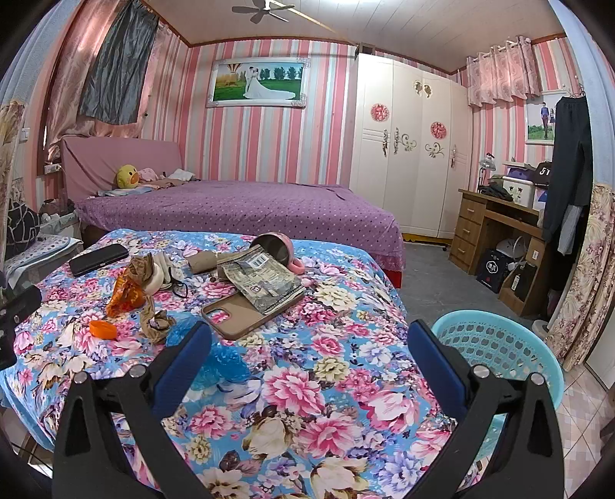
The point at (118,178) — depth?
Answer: 147.7 centimetres
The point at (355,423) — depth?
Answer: 16.9 centimetres
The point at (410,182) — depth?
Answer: 240.6 centimetres
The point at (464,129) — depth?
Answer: 218.1 centimetres
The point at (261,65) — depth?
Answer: 236.9 centimetres
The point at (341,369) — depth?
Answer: 22.7 centimetres
